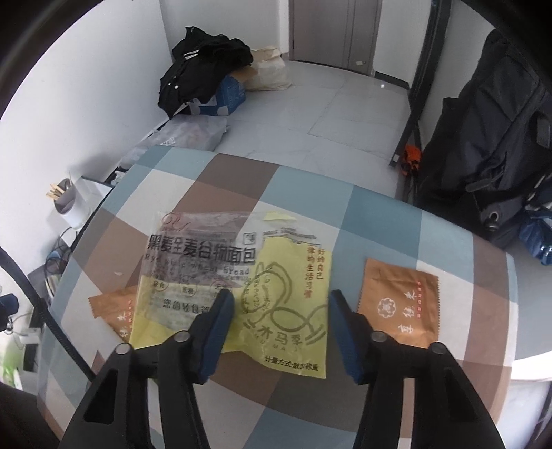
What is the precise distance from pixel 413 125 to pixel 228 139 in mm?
783

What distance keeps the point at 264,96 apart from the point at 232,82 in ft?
0.990

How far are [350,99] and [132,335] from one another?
151.6cm

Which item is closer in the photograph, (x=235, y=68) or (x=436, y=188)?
(x=436, y=188)

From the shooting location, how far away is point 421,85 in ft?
1.406

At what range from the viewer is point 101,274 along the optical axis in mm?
131

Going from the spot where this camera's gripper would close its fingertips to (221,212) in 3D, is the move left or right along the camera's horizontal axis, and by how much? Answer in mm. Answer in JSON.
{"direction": "left", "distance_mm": 46}

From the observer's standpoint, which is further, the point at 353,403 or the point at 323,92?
the point at 323,92

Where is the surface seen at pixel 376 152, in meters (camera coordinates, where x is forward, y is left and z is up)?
(0.841, -0.436, 0.400)

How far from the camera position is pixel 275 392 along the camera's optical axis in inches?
3.90

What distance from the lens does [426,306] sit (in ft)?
0.374

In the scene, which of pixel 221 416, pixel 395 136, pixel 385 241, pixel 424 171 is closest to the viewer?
pixel 221 416

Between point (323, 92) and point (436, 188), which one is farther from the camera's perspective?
point (323, 92)

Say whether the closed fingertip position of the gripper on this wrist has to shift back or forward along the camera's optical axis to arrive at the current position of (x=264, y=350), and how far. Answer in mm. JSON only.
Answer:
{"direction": "back", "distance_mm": 18}

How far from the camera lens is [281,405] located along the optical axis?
9.5 centimetres

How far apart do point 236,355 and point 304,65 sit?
7.423 ft

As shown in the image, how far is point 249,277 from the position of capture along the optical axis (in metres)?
0.131

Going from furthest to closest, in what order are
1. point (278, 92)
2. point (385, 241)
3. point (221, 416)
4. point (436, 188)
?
point (278, 92) → point (436, 188) → point (385, 241) → point (221, 416)

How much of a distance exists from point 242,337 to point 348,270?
0.078 m

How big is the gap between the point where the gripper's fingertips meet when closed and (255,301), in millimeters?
17

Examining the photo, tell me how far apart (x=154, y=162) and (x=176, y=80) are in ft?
2.492

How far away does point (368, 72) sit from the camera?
4.776 feet

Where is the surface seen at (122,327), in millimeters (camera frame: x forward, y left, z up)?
(111, 113, -62)

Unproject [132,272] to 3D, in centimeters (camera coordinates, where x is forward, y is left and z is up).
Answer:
(13.3, 11.4, -2.5)

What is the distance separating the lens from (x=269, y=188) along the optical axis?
0.540ft

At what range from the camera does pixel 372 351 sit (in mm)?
69

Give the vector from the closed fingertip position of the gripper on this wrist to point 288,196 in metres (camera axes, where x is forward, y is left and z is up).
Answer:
(0.031, -0.005, 0.069)
